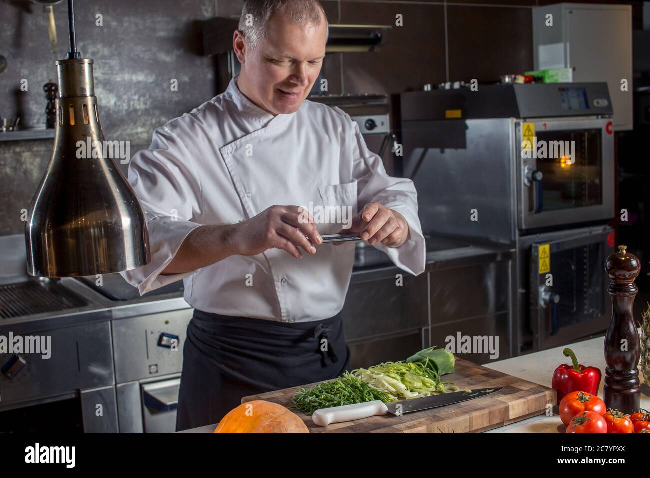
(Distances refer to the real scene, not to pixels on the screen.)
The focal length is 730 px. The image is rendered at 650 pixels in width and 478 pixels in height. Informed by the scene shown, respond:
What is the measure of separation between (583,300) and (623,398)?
2176 mm

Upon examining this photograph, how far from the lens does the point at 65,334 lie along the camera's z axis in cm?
229

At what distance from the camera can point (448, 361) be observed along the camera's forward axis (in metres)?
1.58

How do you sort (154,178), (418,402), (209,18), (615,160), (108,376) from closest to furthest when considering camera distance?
1. (418,402)
2. (154,178)
3. (108,376)
4. (209,18)
5. (615,160)

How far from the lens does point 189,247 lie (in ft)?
5.06

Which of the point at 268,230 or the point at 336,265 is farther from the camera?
the point at 336,265

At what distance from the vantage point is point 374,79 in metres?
3.62

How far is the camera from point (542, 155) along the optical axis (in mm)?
3229

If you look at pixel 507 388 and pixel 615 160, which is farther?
pixel 615 160

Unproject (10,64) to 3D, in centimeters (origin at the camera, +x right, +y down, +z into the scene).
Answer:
(-122, -68, 282)

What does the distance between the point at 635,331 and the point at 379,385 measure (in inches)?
19.7

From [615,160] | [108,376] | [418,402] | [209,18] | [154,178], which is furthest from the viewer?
[615,160]

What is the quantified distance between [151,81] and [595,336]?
2430mm

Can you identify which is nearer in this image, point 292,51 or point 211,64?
point 292,51

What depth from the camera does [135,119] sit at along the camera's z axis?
307cm

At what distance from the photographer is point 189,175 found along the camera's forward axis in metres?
1.77

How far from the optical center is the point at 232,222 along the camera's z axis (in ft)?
5.89

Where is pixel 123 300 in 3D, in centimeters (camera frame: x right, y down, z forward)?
(-68, 21, 245)

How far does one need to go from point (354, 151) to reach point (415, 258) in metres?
0.37

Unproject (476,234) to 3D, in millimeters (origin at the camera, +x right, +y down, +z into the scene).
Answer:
(709, -22, 3416)

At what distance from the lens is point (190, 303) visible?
6.10 ft

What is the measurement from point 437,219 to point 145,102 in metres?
1.49

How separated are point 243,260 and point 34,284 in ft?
4.80
